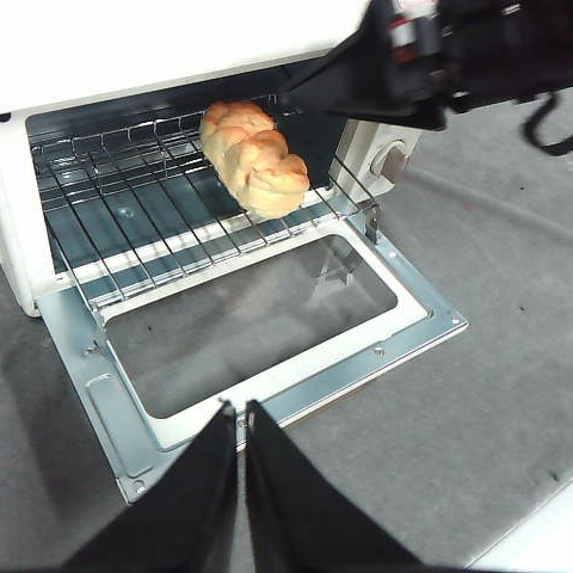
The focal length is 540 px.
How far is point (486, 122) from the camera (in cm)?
69.6
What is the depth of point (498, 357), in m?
0.469
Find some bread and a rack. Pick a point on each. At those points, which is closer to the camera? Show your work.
Bread: at (265, 178), depth ≈ 40.0 cm
Rack: at (152, 188), depth ≈ 48.7 cm
Depths: 40.0 < 48.7
Closer: bread
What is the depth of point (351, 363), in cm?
39.1
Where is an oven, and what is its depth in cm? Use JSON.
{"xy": [180, 303], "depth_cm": 45.1}
